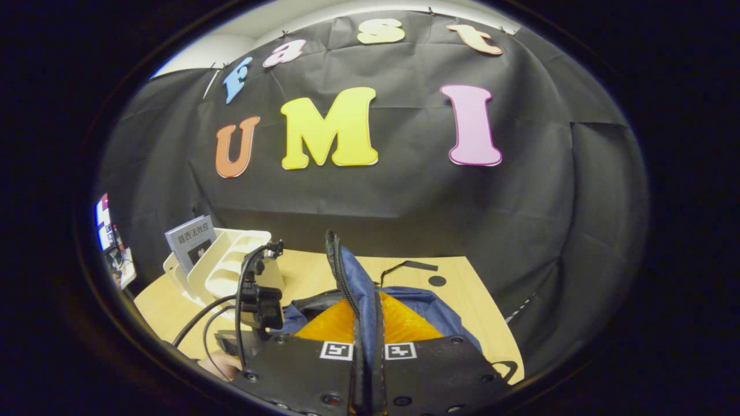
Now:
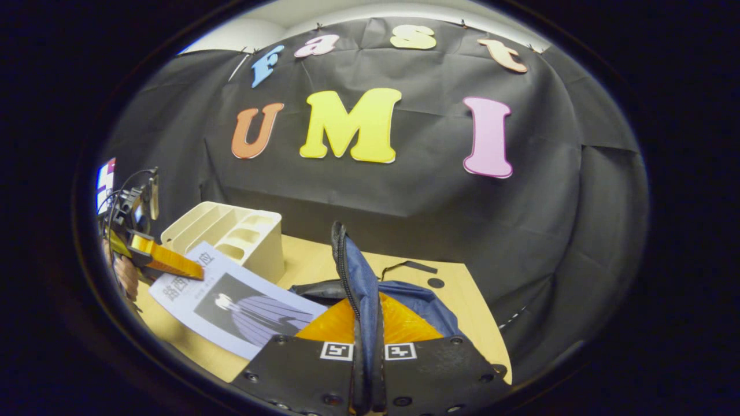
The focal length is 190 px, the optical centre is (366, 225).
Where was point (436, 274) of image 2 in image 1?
[437, 271]
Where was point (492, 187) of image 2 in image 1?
[483, 176]
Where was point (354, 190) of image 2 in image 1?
[341, 196]
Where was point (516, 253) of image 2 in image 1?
[517, 241]
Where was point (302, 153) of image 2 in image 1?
[284, 166]
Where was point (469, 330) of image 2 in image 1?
[474, 325]
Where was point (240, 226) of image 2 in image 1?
[233, 249]
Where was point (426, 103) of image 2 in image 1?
[402, 97]
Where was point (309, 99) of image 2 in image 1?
[283, 109]
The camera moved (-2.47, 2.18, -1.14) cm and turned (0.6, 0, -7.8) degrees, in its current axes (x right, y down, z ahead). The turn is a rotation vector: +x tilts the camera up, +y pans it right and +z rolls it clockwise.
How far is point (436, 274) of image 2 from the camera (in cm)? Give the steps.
Match in image 1: (437, 271)
Lens distortion: too large to triangulate
Depth by eye ≈ 58.6 cm
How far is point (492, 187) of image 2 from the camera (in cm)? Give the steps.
Match in image 1: (483, 176)
Lens distortion: too large to triangulate
Depth by eye ≈ 48.3 cm
